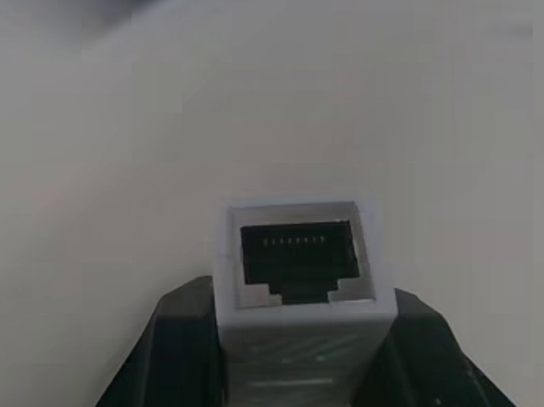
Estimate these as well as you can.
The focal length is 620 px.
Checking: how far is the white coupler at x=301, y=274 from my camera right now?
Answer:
7.5 centimeters.
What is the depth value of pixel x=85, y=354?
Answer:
10.0 centimeters.
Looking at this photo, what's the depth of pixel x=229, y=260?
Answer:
7.6 centimeters.
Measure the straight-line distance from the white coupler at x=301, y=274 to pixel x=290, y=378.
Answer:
1.7 centimeters.
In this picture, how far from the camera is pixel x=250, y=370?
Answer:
8.1 centimeters.
